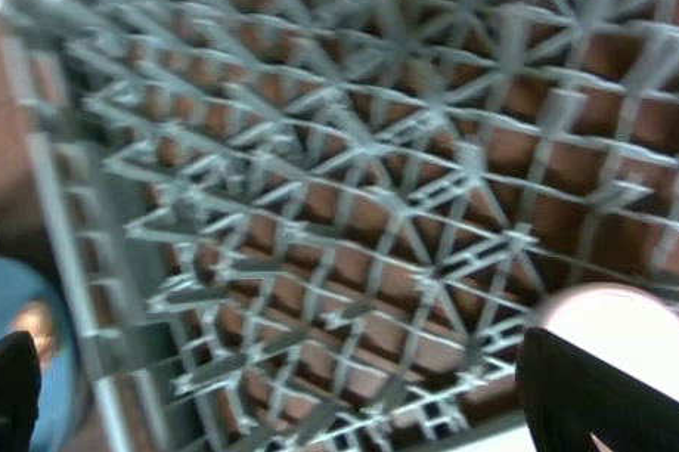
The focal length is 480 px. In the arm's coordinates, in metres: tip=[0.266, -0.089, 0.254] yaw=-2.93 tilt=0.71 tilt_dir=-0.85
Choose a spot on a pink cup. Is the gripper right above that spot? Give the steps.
Pink cup: pixel (620, 324)
Where the gripper would land: (426, 309)
Gap right in the image: about 0.090 m
Gap up in the image: about 0.000 m
Image right, in the arm's axes = (cos(yaw), sin(yaw)) = (cos(-2.93), sin(-2.93)) = (-0.978, -0.210)
Image up, in the arm's axes = (-sin(yaw), cos(yaw)) = (0.210, -0.978)
Move = gap right * image right + gap up * image up = 0.090 * (-0.978, -0.210) + 0.000 * (0.210, -0.978) = (-0.088, -0.019) m
New position = tip + move = (0.266, -0.089) + (-0.088, -0.019) = (0.178, -0.108) m
Distance to move = sqrt((-0.088)^2 + (-0.019)^2) = 0.090 m
Lined up (within 0.02 m)? 0.090 >= 0.02, so no
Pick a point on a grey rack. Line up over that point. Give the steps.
Grey rack: pixel (303, 185)
Where the gripper would land: (426, 309)
Gap right in the image: about -0.087 m
Gap up in the image: about 0.089 m
Image right, in the arm's axes = (cos(yaw), sin(yaw)) = (cos(-2.93), sin(-2.93)) = (-0.978, -0.210)
Image up, in the arm's axes = (-sin(yaw), cos(yaw)) = (0.210, -0.978)
Move = gap right * image right + gap up * image up = -0.087 * (-0.978, -0.210) + 0.089 * (0.210, -0.978) = (0.104, -0.069) m
New position = tip + move = (0.266, -0.089) + (0.104, -0.069) = (0.370, -0.158) m
Distance to move = sqrt(0.104^2 + (-0.069)^2) = 0.125 m
Lined up before the move (within 0.02 m)? 0.125 >= 0.02, so no
